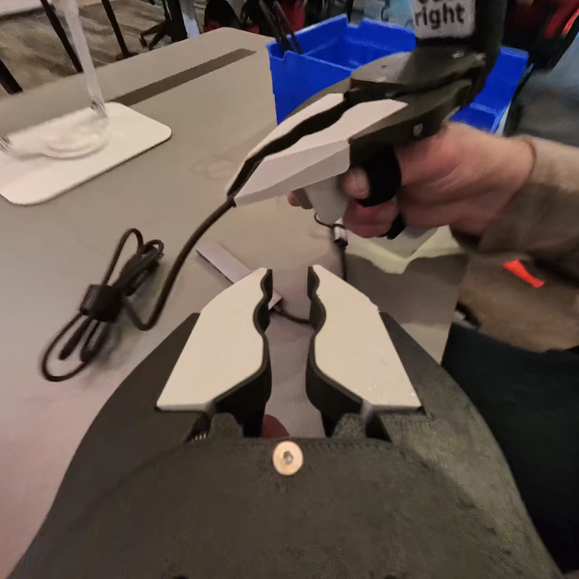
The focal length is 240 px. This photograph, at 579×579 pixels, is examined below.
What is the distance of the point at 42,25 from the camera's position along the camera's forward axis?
2.75 meters

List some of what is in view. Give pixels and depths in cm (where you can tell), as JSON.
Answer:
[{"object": "grey hub", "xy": [224, 261], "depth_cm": 24.3}, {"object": "blue bin", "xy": [313, 62], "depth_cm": 28.7}, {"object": "silver plug", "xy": [340, 233]}, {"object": "clear stand", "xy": [84, 62]}, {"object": "cable", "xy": [188, 250]}]

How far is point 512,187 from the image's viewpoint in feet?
0.59

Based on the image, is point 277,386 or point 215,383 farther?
point 277,386

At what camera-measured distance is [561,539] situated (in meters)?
0.18

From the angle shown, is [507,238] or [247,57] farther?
[247,57]

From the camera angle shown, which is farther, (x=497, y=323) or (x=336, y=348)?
(x=497, y=323)

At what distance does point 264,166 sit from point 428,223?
155mm

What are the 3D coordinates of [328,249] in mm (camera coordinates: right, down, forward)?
(43, -44, 268)

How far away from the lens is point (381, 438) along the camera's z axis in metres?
0.06

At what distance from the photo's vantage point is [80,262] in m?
0.24

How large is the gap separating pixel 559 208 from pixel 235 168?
33.7 cm

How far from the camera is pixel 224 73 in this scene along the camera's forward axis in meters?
0.51

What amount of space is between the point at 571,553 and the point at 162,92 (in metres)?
0.76

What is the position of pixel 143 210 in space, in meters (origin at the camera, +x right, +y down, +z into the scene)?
(-0.172, -0.093, 0.287)

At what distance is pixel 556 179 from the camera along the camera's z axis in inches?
6.93

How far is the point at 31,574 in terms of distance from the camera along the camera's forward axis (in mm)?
39

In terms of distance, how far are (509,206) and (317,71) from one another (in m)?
0.26
